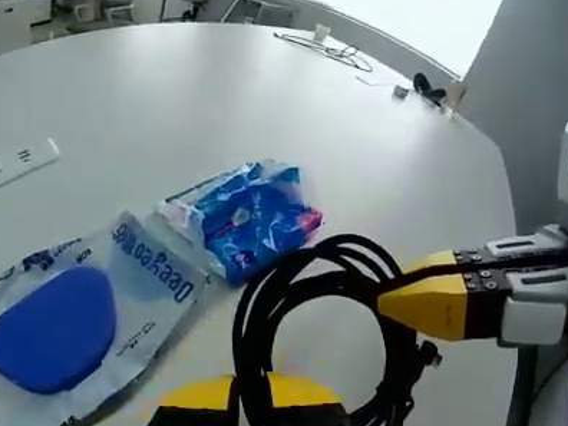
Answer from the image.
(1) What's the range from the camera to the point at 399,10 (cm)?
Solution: roughly 164.0cm
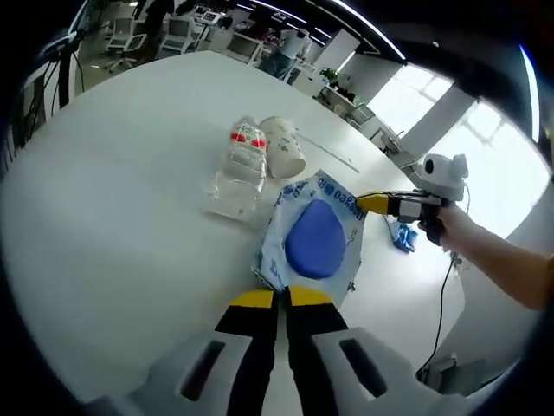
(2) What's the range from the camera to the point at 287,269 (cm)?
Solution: roughly 14.1cm
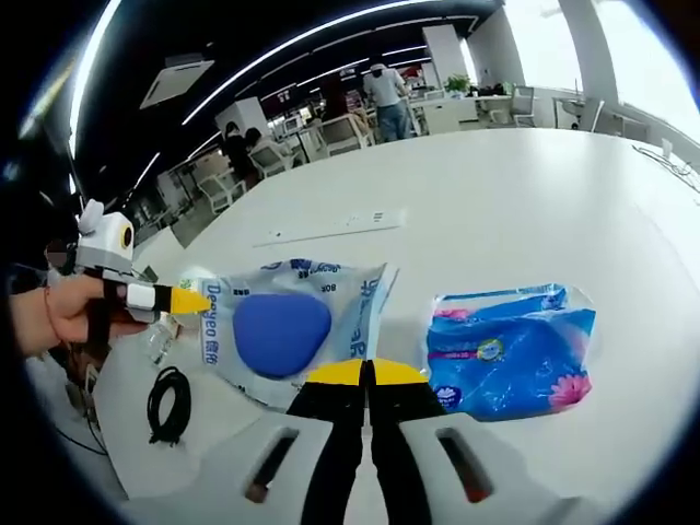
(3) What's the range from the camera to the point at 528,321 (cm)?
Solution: roughly 12.2cm
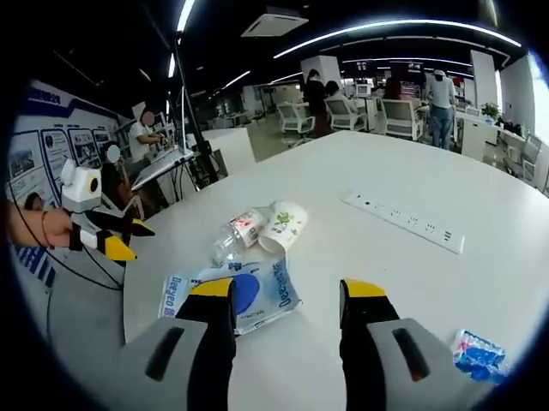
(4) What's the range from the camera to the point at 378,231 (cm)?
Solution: roughly 29.7cm
